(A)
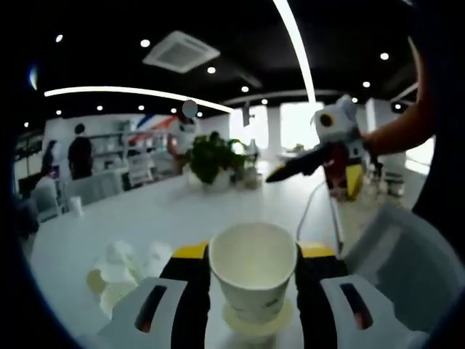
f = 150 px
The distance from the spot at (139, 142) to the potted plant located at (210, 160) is 194.2 inches.
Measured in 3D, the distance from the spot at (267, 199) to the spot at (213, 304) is 20.4 inches.
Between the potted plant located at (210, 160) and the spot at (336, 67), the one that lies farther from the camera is the spot at (336, 67).
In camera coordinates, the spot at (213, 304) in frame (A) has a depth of 7.5 inches.
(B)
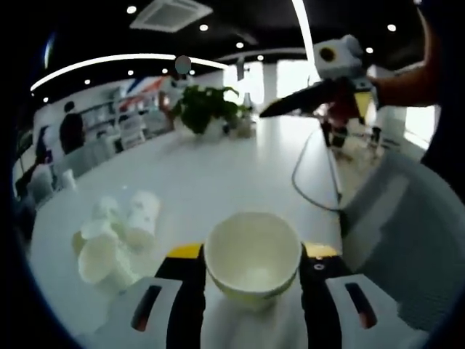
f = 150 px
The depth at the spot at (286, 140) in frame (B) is 29.3 inches.
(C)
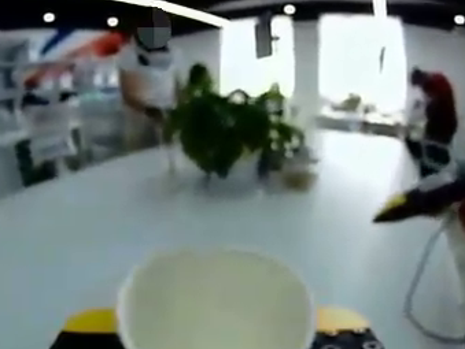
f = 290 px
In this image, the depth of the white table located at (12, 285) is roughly 14.6 inches.
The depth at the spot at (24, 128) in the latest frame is 91.5 inches.
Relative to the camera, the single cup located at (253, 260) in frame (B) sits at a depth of 3.7 inches.
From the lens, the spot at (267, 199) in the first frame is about 26.6 inches away.
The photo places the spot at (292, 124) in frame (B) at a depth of 46.8 inches.
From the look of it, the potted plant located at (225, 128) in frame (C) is 27.8 inches from the camera.
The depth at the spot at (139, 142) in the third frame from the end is 162.1 inches.
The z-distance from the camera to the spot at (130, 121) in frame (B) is 82.3 inches.
